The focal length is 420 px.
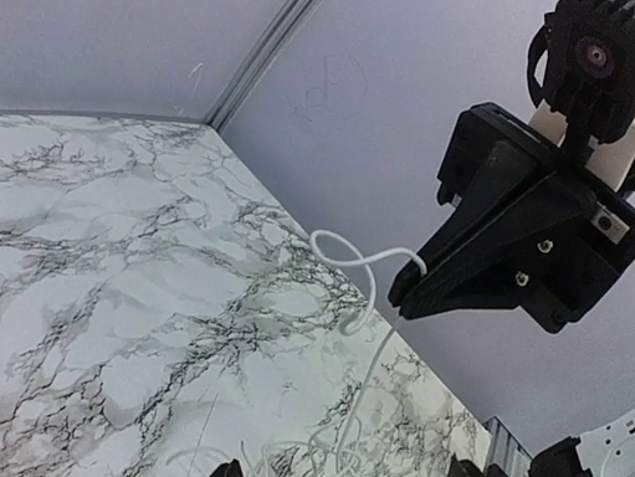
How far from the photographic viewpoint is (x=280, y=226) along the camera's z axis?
61.5cm

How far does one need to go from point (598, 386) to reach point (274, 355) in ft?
1.651

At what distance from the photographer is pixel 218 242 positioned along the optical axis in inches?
19.47

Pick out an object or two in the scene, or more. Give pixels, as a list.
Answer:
- strand [370,308]

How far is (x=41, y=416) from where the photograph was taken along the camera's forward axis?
0.734 feet

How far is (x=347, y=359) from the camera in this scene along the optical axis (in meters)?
0.483

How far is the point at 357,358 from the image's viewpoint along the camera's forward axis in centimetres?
49.6

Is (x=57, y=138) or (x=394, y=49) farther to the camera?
(x=394, y=49)

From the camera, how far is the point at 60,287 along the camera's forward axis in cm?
30.8

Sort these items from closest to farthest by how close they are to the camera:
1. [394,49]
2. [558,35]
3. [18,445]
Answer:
[558,35] → [18,445] → [394,49]

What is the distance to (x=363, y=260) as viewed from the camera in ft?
2.168

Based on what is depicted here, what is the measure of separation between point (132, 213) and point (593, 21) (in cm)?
44.4

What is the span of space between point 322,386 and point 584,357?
0.416 metres

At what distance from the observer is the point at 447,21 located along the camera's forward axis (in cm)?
56.1

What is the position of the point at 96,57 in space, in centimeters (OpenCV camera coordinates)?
(-29.8, -24.5, 47.7)

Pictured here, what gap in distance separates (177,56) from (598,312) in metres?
0.743

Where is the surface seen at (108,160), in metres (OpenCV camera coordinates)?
(-0.256, -0.097, 0.468)
